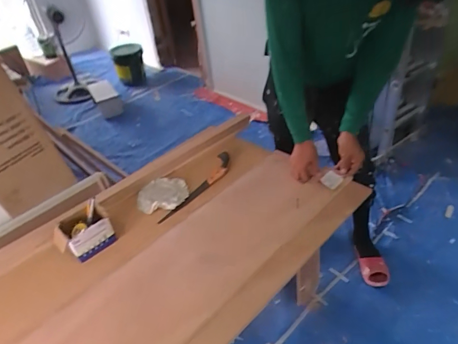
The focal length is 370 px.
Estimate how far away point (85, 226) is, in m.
1.05
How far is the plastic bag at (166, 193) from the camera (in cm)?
126.0
